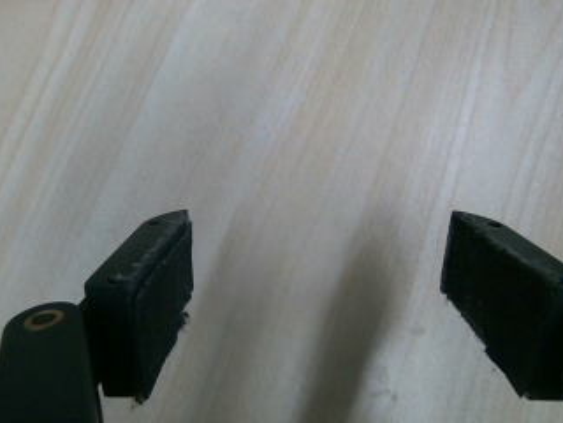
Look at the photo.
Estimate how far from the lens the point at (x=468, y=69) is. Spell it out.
One hundred thirty-five millimetres
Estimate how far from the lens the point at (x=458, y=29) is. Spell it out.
One hundred thirty-seven millimetres
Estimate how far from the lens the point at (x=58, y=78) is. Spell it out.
One hundred twenty-nine millimetres
